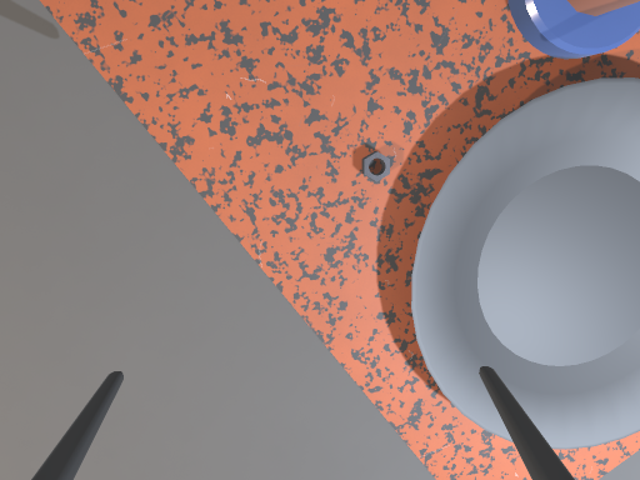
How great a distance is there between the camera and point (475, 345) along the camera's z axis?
32.7cm

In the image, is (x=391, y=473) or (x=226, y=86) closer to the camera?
(x=226, y=86)

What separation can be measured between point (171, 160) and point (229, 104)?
48mm

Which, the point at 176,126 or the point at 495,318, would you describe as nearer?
the point at 176,126

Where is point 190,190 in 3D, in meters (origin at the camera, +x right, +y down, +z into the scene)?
(-0.079, -0.030, 0.291)

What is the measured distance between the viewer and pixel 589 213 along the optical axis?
1.059ft

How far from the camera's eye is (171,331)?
0.31 meters

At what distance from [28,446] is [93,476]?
46 mm

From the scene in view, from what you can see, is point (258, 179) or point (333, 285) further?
point (333, 285)

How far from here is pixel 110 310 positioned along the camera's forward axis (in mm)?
300

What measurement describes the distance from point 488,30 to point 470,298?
171 mm

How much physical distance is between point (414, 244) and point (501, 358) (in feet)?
0.35

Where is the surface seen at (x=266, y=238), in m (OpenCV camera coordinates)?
(-0.034, -0.001, 0.302)

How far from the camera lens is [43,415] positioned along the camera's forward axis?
1.014ft

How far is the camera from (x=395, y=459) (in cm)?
35.0

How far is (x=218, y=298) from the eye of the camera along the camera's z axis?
0.31 m

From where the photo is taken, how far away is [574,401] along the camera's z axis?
0.34m
